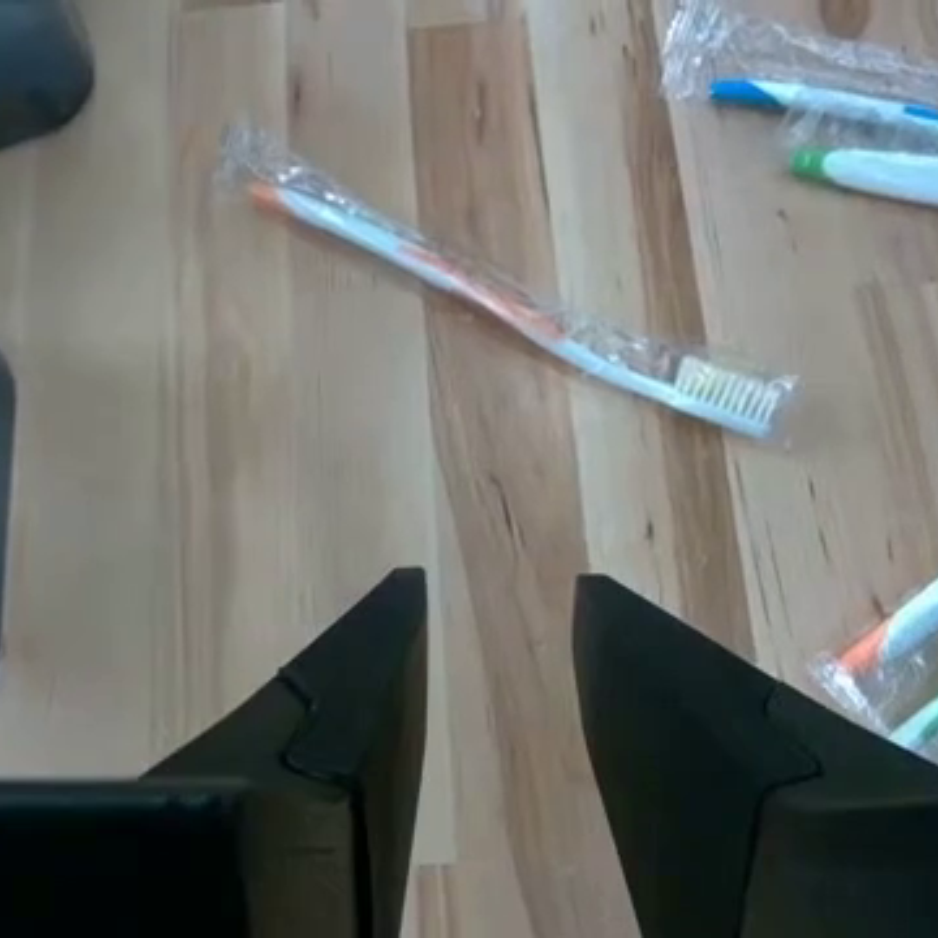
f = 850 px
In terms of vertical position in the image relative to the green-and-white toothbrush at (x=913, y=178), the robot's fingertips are further down.
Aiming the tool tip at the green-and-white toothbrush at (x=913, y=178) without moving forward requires 142 millimeters to the right and 54 millimeters up.
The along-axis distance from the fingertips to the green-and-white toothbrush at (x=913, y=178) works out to 189 millimeters.
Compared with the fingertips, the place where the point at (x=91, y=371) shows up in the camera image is higher.
